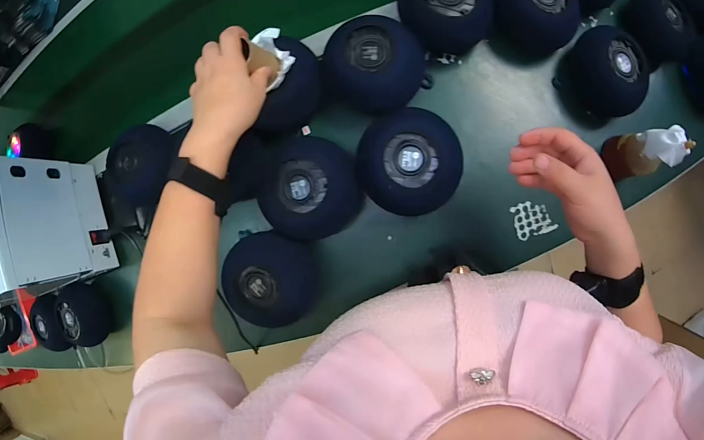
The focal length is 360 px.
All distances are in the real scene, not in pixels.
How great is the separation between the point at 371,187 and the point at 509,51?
0.304 m

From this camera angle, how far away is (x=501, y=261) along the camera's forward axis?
483mm

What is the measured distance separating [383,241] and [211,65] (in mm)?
328

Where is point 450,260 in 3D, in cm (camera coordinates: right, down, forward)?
(11.8, 5.0, 41.5)

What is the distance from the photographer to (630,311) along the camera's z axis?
0.261m

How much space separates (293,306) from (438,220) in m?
0.231

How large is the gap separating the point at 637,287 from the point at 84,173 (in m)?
0.847

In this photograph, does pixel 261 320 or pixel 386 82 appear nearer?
pixel 386 82

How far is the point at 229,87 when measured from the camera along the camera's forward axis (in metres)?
0.307

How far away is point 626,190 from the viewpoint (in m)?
0.409

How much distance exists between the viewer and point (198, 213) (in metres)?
0.291

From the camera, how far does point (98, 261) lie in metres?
0.514

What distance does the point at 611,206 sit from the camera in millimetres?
252

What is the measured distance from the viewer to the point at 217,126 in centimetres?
29.6

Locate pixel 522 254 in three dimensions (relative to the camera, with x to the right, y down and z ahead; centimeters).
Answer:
(25.3, 5.6, 48.1)

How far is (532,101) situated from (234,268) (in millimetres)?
489

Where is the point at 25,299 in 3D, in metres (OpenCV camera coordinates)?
(-0.767, 0.222, 0.562)

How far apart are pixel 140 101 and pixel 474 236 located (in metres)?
0.661

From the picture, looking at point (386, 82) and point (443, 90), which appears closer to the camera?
point (386, 82)

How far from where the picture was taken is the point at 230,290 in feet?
1.477
